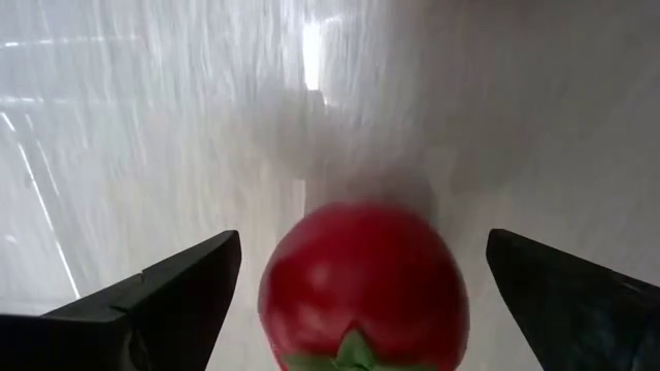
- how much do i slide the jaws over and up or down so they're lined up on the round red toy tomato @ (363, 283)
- left: 2 millimeters / down: 0 millimeters
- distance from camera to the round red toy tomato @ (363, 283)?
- 91 millimeters
